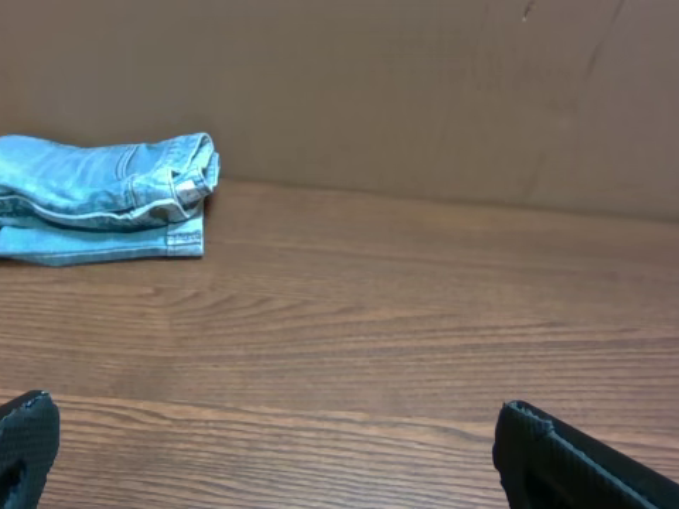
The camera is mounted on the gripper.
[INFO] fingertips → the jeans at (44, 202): 38.7 centimeters
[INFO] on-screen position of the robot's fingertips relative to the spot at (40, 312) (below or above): below
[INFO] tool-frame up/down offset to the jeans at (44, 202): down by 6.5 centimeters
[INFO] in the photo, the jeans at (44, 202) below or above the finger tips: above
